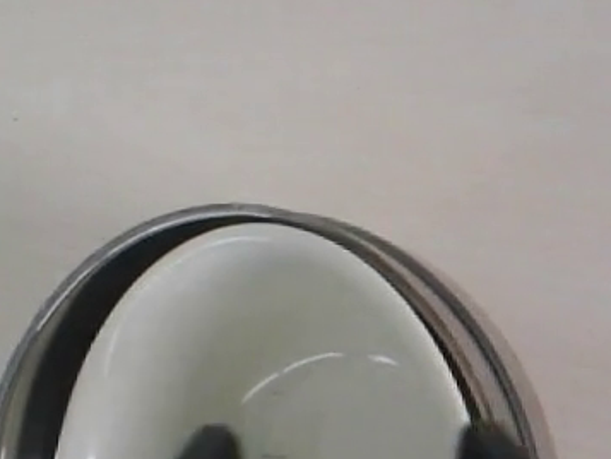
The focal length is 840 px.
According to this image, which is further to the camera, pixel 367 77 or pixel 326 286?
pixel 367 77

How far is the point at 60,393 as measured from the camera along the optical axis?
0.699ft

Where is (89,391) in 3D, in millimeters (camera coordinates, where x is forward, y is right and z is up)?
(211, -53, -40)

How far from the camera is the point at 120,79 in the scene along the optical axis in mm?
331

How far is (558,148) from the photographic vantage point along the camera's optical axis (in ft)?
0.790

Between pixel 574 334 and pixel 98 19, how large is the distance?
22.3 centimetres

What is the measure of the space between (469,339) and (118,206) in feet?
0.601

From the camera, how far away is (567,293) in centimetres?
23.2

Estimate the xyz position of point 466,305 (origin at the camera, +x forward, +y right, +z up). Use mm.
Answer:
(245, 47, -22)

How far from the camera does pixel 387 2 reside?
27.8 cm

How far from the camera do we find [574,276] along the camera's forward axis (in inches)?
9.12

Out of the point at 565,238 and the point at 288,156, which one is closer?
the point at 565,238

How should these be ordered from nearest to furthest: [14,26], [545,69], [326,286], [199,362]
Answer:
[326,286] < [199,362] < [545,69] < [14,26]

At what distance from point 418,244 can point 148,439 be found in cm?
9.8

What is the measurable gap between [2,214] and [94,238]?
51 millimetres

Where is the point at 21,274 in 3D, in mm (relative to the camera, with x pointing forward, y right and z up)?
(338, -111, -18)

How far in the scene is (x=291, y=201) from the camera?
283mm

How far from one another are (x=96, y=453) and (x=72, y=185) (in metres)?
0.146

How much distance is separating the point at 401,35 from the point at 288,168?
0.057 m

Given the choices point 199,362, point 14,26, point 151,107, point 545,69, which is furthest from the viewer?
point 14,26

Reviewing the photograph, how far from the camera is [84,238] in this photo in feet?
1.067

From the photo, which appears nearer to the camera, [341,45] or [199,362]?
[199,362]

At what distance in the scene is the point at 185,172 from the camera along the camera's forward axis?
0.307 metres
